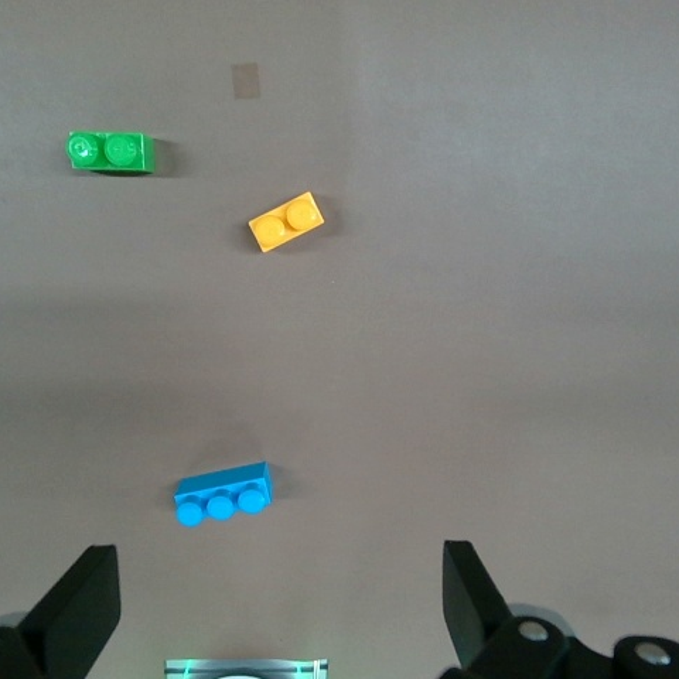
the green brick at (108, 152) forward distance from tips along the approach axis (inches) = 12
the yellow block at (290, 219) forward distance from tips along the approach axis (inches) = 13
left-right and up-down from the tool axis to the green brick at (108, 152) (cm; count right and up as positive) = [-17, 20]
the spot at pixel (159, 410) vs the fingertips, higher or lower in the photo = higher
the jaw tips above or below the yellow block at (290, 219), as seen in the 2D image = below
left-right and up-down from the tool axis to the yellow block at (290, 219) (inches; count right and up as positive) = [-1, 6]
